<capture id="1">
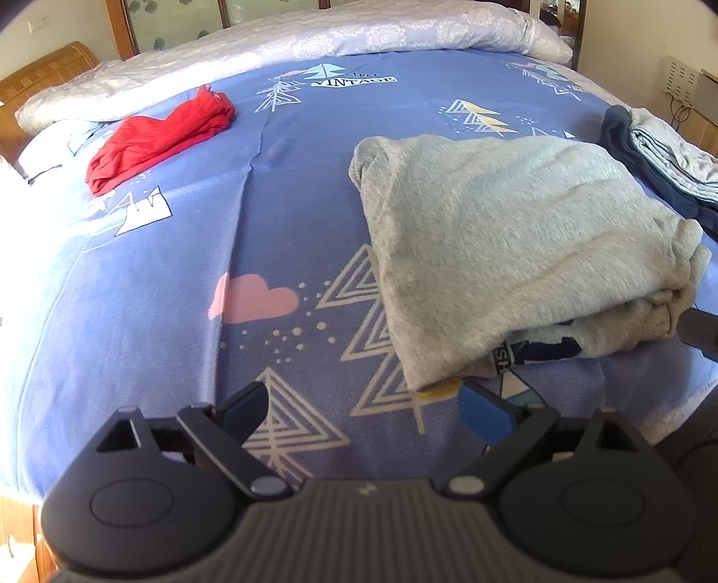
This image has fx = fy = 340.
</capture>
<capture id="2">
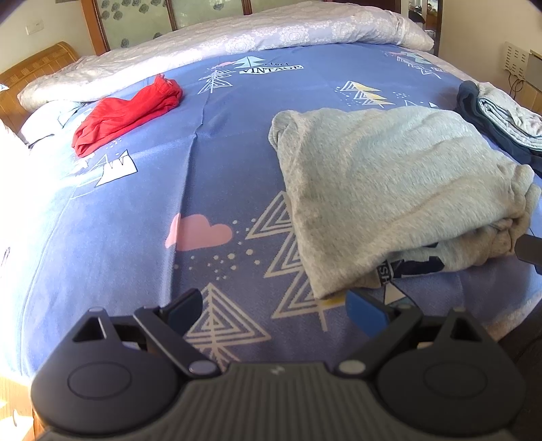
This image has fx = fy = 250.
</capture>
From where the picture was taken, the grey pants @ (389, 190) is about 19.0 centimetres away.
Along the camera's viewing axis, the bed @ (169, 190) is 28.2 centimetres out.
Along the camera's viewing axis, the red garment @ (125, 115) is 41.2 centimetres out.
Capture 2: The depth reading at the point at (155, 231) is 24.1 centimetres.
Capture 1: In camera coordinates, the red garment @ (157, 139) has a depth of 39.2 centimetres.
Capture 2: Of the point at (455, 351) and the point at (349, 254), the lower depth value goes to the point at (455, 351).
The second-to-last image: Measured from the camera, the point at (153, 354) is 20.4 centimetres away.
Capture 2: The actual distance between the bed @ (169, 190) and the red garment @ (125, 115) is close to 29.8 centimetres.
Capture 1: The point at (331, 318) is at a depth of 21.3 centimetres.
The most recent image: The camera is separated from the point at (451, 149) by 19.9 centimetres.
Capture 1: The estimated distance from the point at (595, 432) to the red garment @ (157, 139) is 58.1 centimetres.
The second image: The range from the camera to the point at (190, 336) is 16.8 centimetres.
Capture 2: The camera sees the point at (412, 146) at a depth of 21.9 centimetres.
